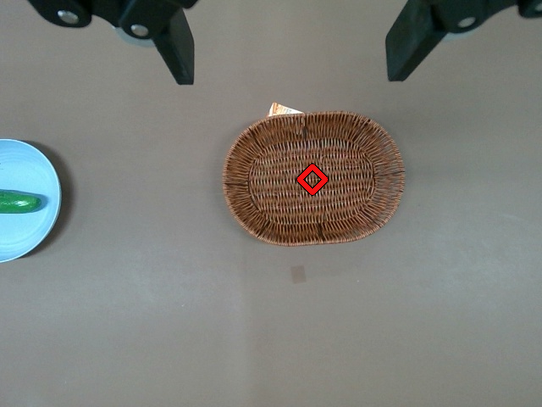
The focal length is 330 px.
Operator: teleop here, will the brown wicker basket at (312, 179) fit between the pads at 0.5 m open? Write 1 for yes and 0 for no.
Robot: 1
